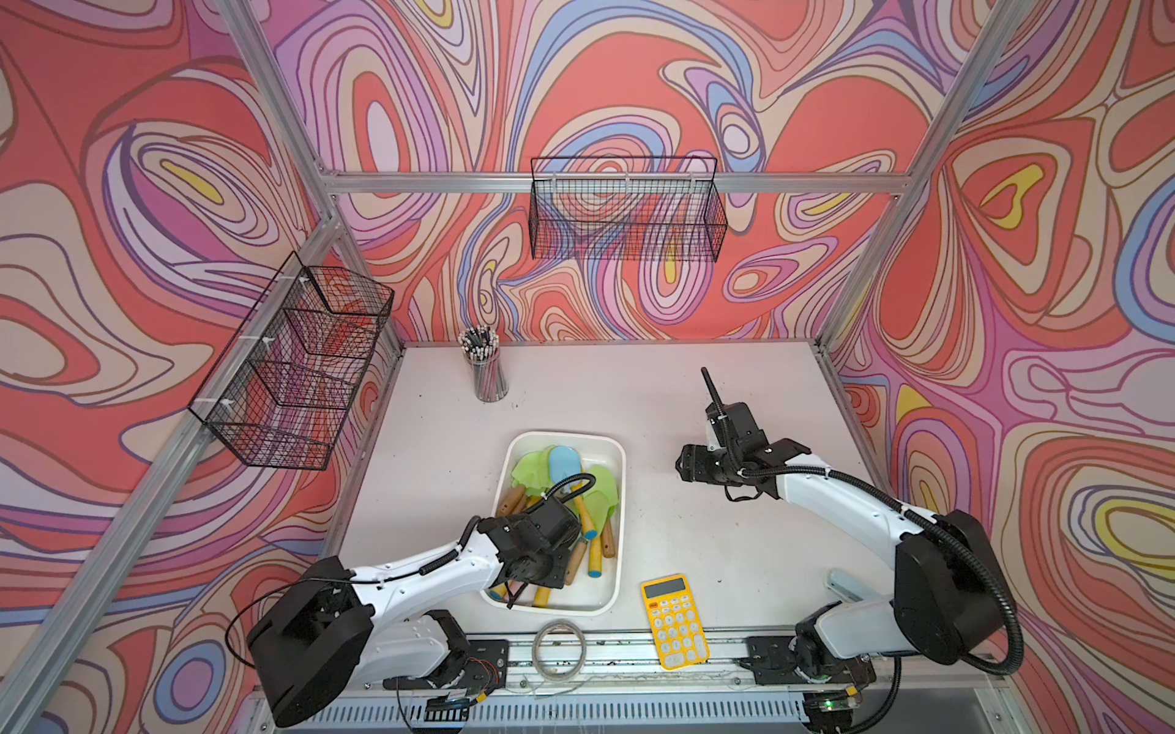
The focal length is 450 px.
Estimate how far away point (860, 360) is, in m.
1.117
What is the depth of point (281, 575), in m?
0.811
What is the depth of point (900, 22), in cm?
73.5
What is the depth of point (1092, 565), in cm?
59.9
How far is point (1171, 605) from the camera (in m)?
0.519
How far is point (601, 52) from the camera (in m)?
0.765
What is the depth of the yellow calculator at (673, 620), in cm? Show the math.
True size: about 8.6 cm
Opposite edges: (649, 626), (697, 614)
Apparent size = sqrt((697 - 649)^2 + (626 - 614)^2) = 49 px
Depth = focal length * true size / apparent size = 450 * 8.6 / 49 = 79.0 cm
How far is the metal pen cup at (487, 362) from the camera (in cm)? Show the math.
True size: about 19.5 cm
Opposite edges: (474, 325), (500, 400)
Apparent size = sqrt((500 - 474)^2 + (400 - 325)^2) = 79 px
Depth = focal length * true size / apparent size = 450 * 19.5 / 79 = 111.1 cm
